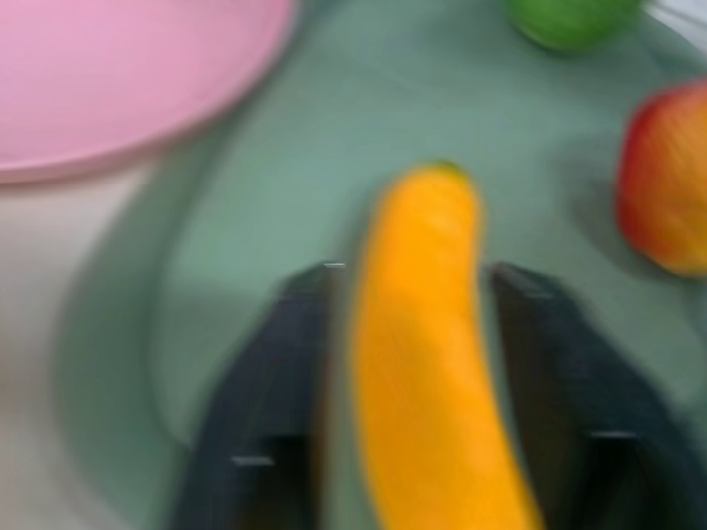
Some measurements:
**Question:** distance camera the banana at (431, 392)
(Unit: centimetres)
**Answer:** Approximately 14.1 centimetres.

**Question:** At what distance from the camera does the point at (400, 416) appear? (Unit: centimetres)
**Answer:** Approximately 14.3 centimetres.

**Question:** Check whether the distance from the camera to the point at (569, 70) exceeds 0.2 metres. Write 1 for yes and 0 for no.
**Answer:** 1

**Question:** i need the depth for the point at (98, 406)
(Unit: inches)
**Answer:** Approximately 5.8 inches.

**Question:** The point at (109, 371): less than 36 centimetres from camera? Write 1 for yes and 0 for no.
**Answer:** 1

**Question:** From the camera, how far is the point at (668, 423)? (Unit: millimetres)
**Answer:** Approximately 65 millimetres.

